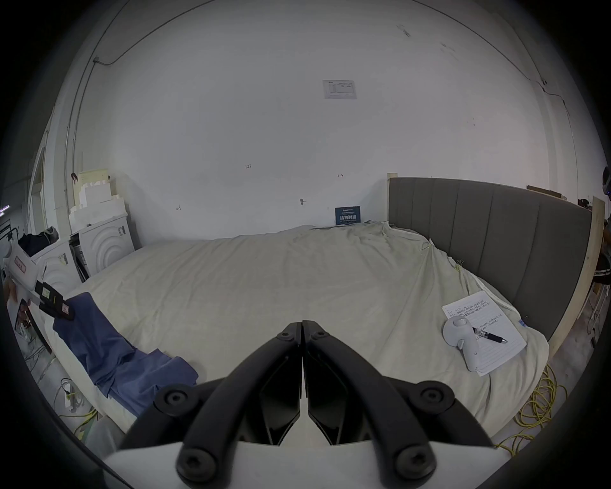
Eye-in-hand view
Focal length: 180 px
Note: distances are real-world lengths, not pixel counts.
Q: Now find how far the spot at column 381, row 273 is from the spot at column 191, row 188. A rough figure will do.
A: 136 centimetres
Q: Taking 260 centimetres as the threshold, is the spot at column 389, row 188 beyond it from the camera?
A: no
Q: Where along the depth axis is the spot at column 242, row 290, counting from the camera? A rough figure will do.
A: 53 centimetres
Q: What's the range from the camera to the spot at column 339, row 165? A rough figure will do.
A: 111 centimetres
